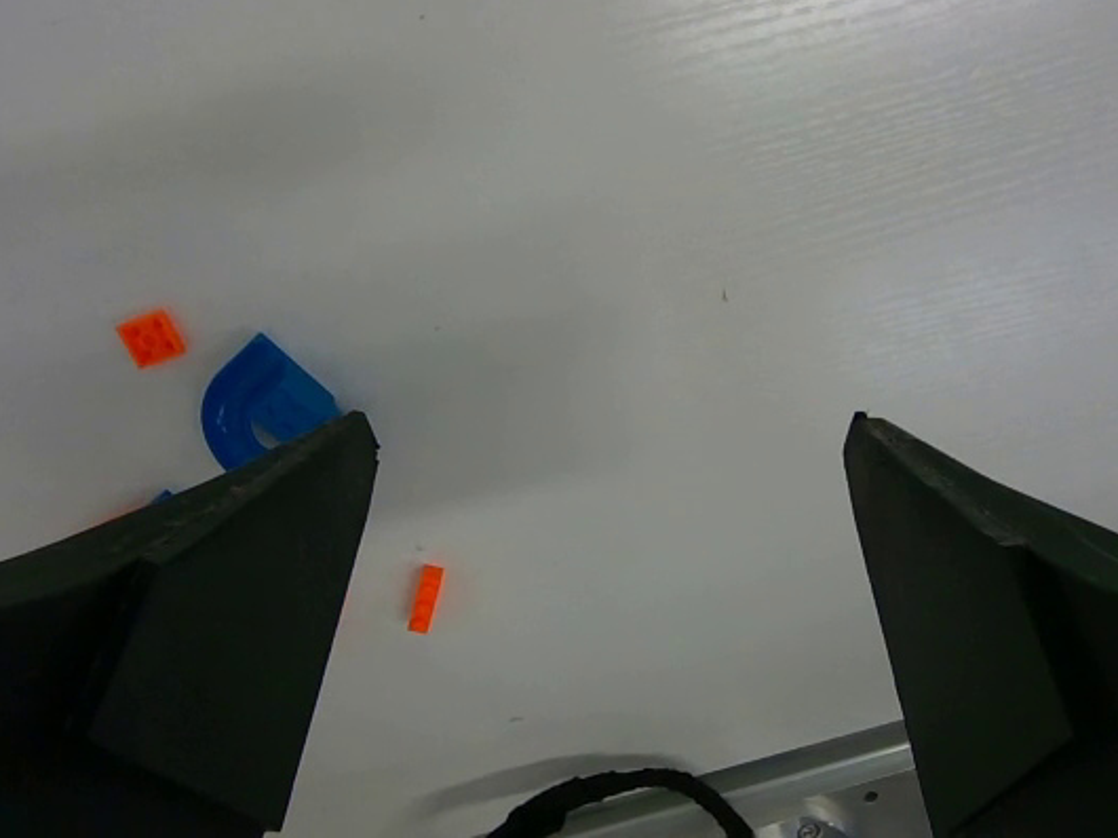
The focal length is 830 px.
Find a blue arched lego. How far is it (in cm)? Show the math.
Location: (262, 389)
Endpoints: (213, 453), (303, 370)
Size in pixels = √((303 − 213)² + (453 − 370)²) = 122 px
Physical size ≈ 4.1 cm
Distance from the camera = focal length × physical size ÷ size in pixels = 830 × 4.1 ÷ 122 = 27.9 cm
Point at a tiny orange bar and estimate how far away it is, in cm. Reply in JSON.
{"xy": [431, 579], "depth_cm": 30.8}
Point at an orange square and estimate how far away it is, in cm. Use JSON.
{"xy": [150, 336], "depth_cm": 27.3}
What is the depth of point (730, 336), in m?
0.29
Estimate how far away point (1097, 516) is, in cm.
33.4
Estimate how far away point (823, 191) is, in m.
0.28
